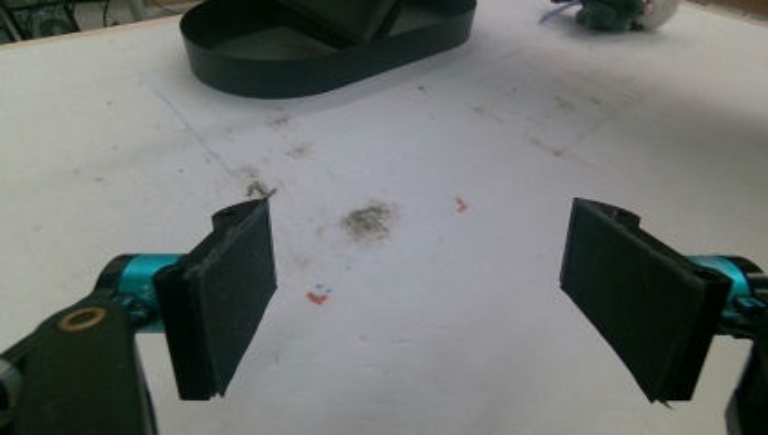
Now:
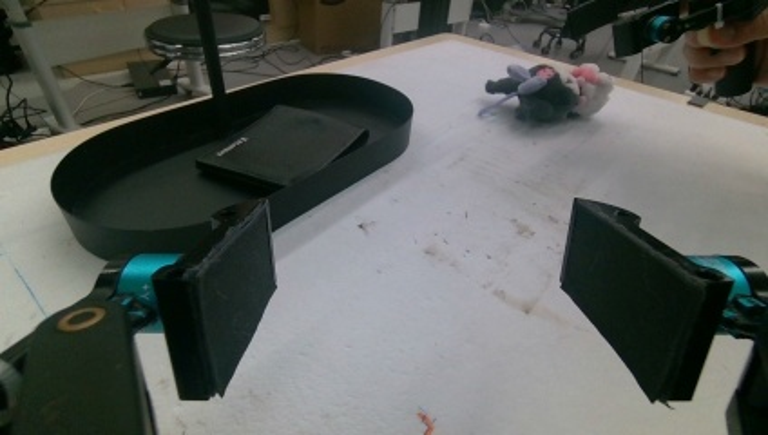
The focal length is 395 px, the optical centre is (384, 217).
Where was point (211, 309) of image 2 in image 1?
on the gripper
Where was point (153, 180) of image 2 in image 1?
[250, 44]
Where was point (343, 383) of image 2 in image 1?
[400, 175]
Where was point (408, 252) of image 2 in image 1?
[460, 108]
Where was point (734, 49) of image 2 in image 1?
out of view
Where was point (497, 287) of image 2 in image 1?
[534, 137]
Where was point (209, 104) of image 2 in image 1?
out of view
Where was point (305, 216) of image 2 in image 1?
[374, 77]
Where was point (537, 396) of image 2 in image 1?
[554, 201]
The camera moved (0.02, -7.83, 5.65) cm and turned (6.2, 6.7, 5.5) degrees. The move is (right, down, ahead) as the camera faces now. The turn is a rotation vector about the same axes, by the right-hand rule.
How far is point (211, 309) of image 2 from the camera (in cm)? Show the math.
Match in image 1: it moves with the camera, so can't triangulate
Depth by eye ≈ 7.1 cm
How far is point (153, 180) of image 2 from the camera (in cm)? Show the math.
Match in image 1: (250, 44)
Lens distortion: small
Without the rotation = (250, 44) rotated by (-6.2, -6.7, -5.5) degrees = (188, 101)
Shift in y = 101 - 180 = -79 px
Pixels from centre = 101 - 217 = -116 px
Depth = (focal length · move down - pixels from centre · move ahead) / shift = (395 · (-7.83) - (-116) · 5.65) / (-79) = (-3092.85 - (-655.4)) / (-79) = -2437.45 / (-79) = 30.9 cm
